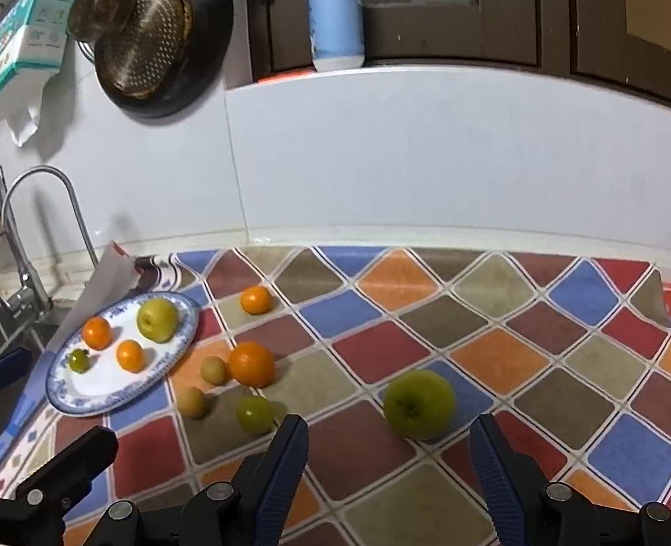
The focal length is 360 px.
How far would I have to move to get from the surface at 548,119 to the surface at 170,524 in a straight line? Reply in plain English.
Answer:
Between the surface at 548,119 and the surface at 170,524, the distance is 42.8 cm.
Which sits further from the lens, the surface at 300,360 or the surface at 370,135? Reply in plain English.
Answer:
Between the surface at 370,135 and the surface at 300,360, the more distant from the lens is the surface at 370,135.
For the surface at 401,114 and the surface at 100,451, whose distance to the camera is larger? Reply in plain English.
Answer:
Seen from the camera, of the surface at 401,114 and the surface at 100,451 the further one is the surface at 401,114.
Depth estimate for the surface at 548,119, please. Reply in plain English.
Answer:
From where the picture was taken, the surface at 548,119 is about 31.3 cm away.
depth of the surface at 400,284
Reply in plain English.
Answer:
The surface at 400,284 lies at roughly 40.2 cm from the camera.
How far is it from the surface at 300,360 over to the surface at 400,284? Reply in plain English.
Answer:
The vector from the surface at 300,360 to the surface at 400,284 has a length of 14.9 cm.
From where this photo was taken, how far away is the surface at 170,524? Reply in plain English.
Answer:
The surface at 170,524 appears at a camera distance of 6.4 cm.
distance the surface at 100,451 and the surface at 401,114
Reply in plain English.
Answer:
The real-world distance between the surface at 100,451 and the surface at 401,114 is approximately 38.0 cm.
